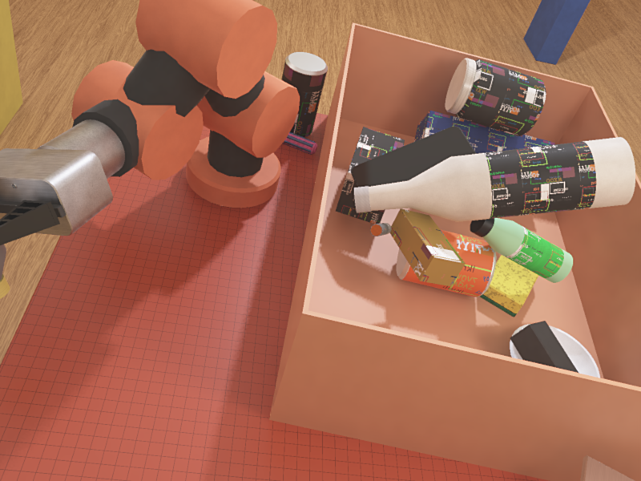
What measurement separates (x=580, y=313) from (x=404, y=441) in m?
0.359

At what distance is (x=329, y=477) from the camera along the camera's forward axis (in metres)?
0.561

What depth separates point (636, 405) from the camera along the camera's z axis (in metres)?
0.510

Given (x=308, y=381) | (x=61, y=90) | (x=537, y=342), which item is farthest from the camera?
(x=61, y=90)

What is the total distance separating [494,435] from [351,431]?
0.138 metres

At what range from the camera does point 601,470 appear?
533mm

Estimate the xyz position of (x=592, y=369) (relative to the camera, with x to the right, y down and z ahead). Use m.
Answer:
(0.326, 0.154, 0.706)

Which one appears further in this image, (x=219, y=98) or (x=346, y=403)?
(x=219, y=98)

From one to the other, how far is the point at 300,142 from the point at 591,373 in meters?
0.523

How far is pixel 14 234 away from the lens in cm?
49.2

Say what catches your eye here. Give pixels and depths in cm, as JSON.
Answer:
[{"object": "jar", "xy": [495, 96], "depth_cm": 84.6}, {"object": "sponge", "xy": [509, 286], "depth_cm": 76.9}]

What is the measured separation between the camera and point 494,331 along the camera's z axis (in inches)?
29.23

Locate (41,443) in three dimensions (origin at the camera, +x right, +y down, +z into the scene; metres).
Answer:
(-0.249, 0.181, 0.525)

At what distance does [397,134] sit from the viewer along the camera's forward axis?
1.034 m

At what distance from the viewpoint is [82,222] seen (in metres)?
0.536

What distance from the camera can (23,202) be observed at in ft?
1.676

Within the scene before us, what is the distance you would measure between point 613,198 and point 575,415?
250mm

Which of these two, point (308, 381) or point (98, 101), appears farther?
point (98, 101)
